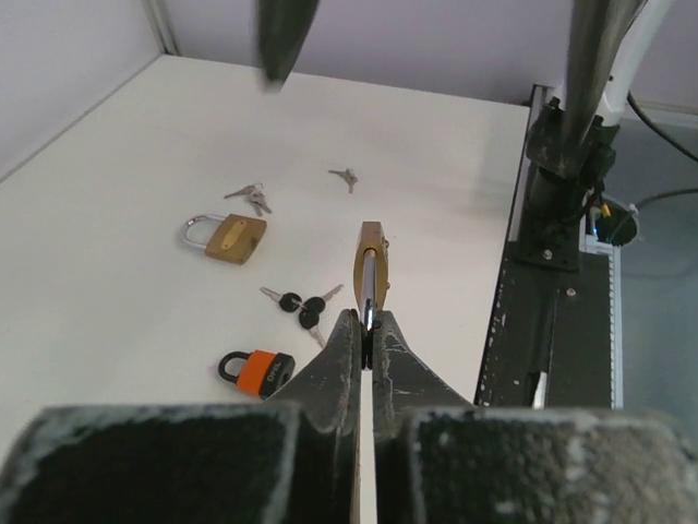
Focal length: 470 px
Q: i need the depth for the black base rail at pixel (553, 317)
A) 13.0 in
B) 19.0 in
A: B
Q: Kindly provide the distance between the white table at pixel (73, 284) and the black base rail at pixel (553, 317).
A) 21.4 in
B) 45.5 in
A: A
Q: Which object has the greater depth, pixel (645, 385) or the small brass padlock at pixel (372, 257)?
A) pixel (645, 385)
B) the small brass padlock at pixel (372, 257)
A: A
